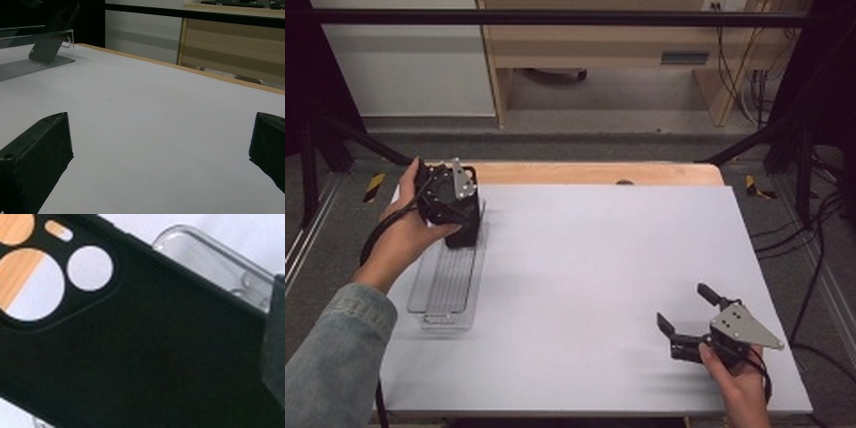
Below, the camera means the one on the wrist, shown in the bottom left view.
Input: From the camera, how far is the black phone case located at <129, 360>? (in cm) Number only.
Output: 18.7
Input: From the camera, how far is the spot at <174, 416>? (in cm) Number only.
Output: 19.5
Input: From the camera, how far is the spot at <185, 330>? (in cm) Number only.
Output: 18.7
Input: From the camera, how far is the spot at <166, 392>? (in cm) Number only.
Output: 19.2
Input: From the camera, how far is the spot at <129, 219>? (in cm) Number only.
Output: 27.9
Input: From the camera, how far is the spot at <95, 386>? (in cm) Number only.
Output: 18.7
